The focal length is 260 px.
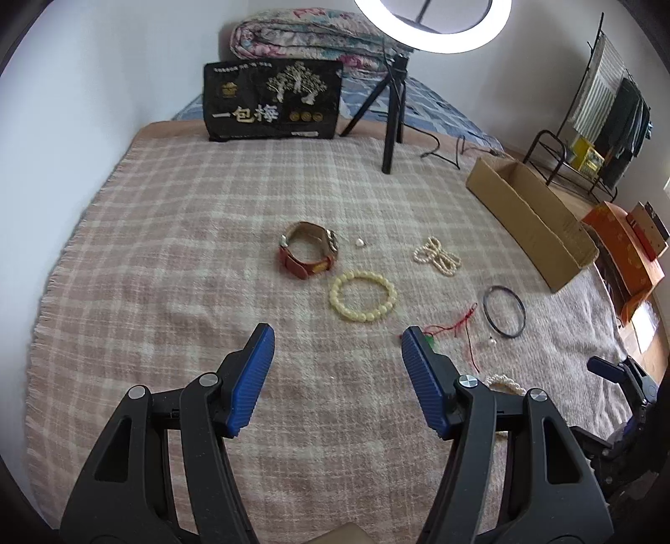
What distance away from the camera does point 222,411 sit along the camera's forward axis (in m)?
0.063

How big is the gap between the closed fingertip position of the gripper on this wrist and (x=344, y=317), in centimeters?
9.5

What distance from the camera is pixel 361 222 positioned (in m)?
0.302

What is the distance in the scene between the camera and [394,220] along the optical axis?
0.312 metres

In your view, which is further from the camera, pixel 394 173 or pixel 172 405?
pixel 394 173

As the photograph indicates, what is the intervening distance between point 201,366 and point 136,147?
440 millimetres

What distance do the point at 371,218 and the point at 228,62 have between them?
0.344 metres

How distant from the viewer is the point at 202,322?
0.196m

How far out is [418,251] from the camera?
0.288 metres

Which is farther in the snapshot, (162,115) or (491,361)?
(162,115)

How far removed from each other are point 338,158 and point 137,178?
33.0 centimetres

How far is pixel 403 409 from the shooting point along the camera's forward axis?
0.595 feet

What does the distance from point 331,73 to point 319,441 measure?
0.482m

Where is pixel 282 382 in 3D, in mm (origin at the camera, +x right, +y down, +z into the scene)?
(-41, 91, 182)

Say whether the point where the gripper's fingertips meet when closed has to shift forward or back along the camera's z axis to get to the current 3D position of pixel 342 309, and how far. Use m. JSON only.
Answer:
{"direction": "forward", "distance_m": 0.094}

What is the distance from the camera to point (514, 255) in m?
0.316

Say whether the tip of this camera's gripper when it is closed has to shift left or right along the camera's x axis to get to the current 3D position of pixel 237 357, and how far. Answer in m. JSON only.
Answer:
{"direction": "left", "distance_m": 0.036}

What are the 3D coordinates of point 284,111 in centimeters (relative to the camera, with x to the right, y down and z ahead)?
(-8.6, -25.6, 37.1)

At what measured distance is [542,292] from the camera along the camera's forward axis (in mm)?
281

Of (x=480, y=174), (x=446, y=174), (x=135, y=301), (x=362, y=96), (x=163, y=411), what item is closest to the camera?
(x=163, y=411)

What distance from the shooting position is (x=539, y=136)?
1303 millimetres

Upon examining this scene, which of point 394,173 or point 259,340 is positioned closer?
point 259,340

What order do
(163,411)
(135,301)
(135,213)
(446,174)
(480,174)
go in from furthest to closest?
(446,174) → (480,174) → (135,213) → (135,301) → (163,411)

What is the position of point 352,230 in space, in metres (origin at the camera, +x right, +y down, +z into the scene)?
(0.019, -0.039, 0.293)

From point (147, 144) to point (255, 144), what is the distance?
0.742ft

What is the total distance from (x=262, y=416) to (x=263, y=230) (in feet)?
0.611

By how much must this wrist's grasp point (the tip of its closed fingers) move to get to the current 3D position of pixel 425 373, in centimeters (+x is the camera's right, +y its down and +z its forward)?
(3.2, 0.5, -4.7)
